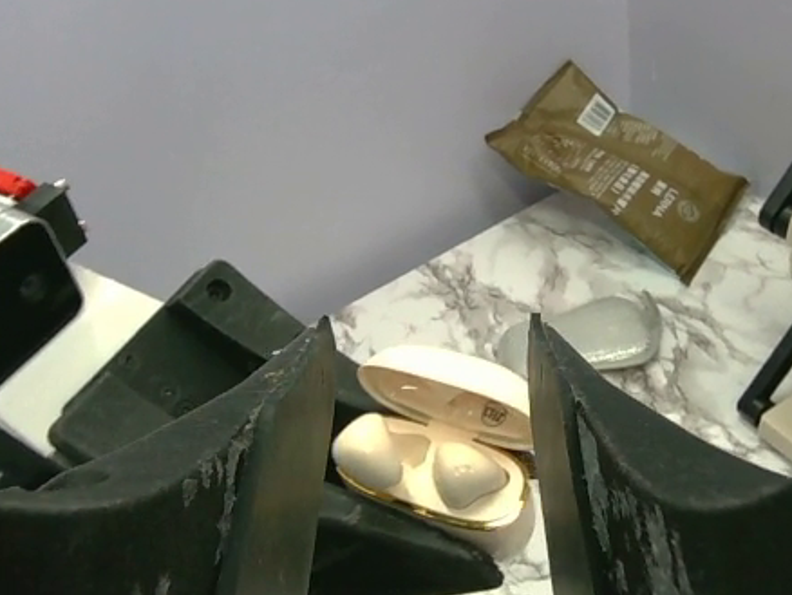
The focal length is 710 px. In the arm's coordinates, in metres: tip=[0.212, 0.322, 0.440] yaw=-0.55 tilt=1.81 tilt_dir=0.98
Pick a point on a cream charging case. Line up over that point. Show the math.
Cream charging case: at (436, 463)
Where the gripper would land: (461, 466)
Offset right in the image ≈ -0.007 m
Offset up in the image ≈ 0.003 m
Image right, in the arm's axes = (cos(yaw), sin(yaw)) = (cos(-0.55), sin(-0.55)) = (0.853, -0.523)
Image up, in the arm's axes = (-sin(yaw), cos(yaw)) = (0.523, 0.853)
Move = offset right × image right + offset up × image up = -0.007 × (0.853, -0.523) + 0.003 × (0.523, 0.853) = (-0.004, 0.006) m
Goal = tip + move = (0.212, 0.322) + (-0.004, 0.006) = (0.208, 0.328) m
Length of the move = √((-0.004)² + 0.006²) = 0.007 m
Already lined up (within 0.02 m)? 0.007 < 0.02, so yes
